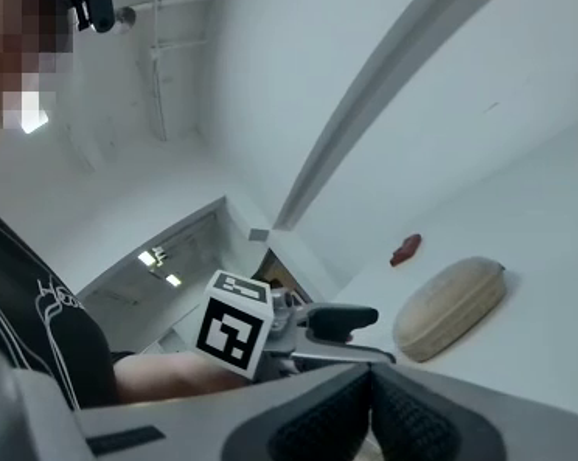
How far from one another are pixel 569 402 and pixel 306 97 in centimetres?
145.4

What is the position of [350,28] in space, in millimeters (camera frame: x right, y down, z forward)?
(193, -879, 830)

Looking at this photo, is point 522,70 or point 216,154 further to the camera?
point 216,154

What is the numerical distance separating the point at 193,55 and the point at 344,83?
1.687 m

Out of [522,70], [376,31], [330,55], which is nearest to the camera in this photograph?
[522,70]

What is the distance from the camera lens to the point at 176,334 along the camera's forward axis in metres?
4.928

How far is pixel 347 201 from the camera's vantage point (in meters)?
1.611

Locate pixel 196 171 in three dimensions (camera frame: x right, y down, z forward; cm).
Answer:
(-99.5, -61.6, 257.2)

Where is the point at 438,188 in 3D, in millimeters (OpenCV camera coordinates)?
(726, -224, 994)

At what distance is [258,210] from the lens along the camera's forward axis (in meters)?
2.528

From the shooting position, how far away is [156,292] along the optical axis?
16.400ft

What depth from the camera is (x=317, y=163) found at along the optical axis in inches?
64.58

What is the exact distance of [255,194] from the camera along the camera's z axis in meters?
2.372

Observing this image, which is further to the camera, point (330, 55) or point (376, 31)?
point (330, 55)

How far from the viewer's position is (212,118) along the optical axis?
7.559 feet

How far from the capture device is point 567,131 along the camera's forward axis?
0.400 metres

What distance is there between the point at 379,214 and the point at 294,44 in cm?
111.4

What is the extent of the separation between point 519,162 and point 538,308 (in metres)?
0.794

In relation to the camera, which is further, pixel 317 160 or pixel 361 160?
pixel 317 160

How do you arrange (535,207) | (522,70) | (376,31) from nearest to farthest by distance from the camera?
(535,207), (522,70), (376,31)

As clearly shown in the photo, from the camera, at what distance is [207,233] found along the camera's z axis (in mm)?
4736

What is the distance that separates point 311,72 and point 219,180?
5.602 ft

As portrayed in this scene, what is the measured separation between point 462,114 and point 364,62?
474 millimetres
